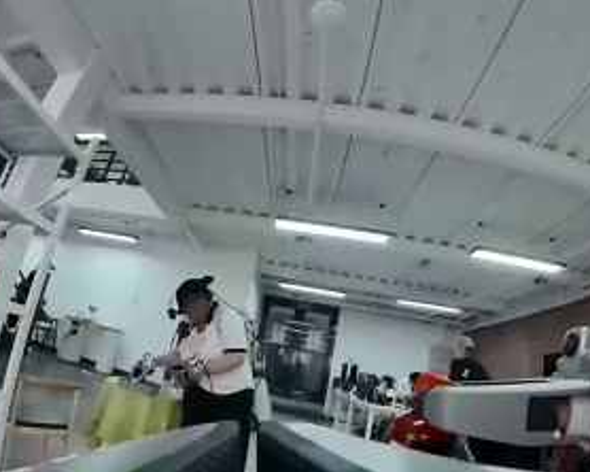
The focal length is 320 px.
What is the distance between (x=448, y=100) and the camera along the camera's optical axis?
2.161 meters

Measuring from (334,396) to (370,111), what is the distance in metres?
3.947

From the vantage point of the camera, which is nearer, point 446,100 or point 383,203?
point 446,100

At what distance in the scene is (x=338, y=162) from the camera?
3.033 metres

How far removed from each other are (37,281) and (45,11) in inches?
66.55

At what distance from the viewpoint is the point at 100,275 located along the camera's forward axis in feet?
14.556

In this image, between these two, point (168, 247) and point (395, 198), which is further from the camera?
point (168, 247)

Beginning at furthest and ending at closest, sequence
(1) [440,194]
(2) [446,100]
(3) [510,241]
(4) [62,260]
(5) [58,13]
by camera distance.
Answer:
(4) [62,260] → (3) [510,241] → (1) [440,194] → (2) [446,100] → (5) [58,13]

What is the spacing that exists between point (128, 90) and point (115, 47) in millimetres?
447

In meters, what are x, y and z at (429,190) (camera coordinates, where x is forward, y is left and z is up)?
(3.191, -1.357, 0.468)

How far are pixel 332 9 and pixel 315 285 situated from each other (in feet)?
12.806

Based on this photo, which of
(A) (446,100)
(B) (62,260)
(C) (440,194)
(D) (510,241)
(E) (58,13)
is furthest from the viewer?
(B) (62,260)

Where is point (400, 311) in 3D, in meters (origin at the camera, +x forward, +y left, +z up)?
(5.053, -1.713, -1.188)

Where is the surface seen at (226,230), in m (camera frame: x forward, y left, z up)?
(4.461, 0.970, 0.084)

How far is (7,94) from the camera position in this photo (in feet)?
3.338

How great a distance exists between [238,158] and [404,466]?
10.715 feet

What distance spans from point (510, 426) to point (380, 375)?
5.061 m

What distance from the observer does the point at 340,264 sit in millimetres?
4946

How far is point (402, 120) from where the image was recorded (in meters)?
2.303

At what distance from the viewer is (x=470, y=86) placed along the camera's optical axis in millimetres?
2005

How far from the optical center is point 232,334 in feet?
5.613

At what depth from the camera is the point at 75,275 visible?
4399 mm

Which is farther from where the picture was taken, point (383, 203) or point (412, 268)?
point (412, 268)
